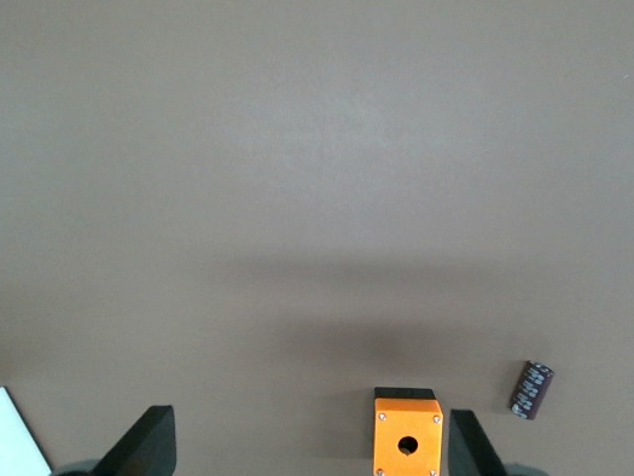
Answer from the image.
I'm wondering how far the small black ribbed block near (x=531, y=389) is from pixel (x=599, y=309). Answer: ~4.9 inches
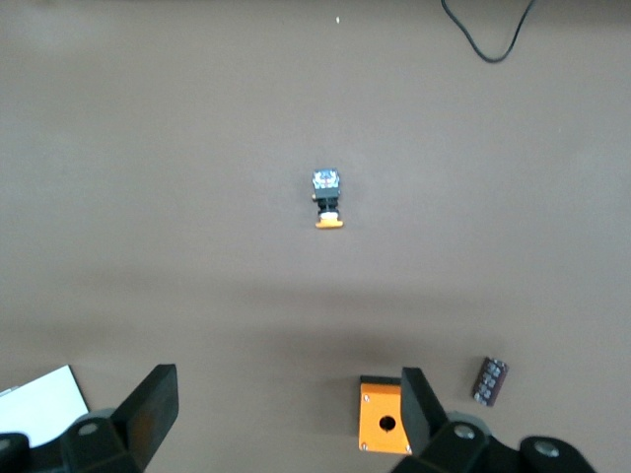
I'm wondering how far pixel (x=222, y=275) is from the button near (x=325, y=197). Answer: ~7.7 inches
